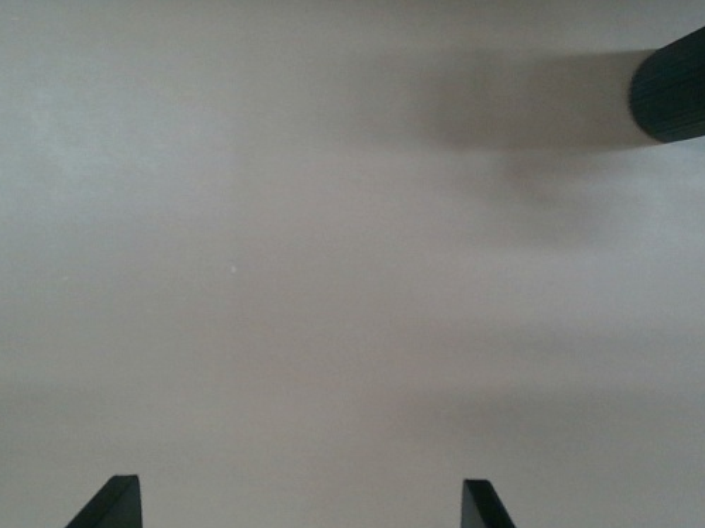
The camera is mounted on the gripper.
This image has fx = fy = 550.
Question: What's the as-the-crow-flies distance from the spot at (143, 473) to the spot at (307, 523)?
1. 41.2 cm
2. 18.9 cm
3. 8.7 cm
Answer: 2

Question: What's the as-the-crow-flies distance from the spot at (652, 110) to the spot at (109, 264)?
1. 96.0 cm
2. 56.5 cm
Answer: 2

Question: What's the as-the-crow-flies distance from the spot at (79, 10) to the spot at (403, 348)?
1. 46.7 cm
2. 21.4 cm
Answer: 1

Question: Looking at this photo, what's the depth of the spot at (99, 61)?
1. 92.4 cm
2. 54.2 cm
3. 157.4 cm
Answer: 2

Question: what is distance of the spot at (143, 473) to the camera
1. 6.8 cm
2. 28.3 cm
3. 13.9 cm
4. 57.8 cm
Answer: 4

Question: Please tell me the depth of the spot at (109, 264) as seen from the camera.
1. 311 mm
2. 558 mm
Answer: 2

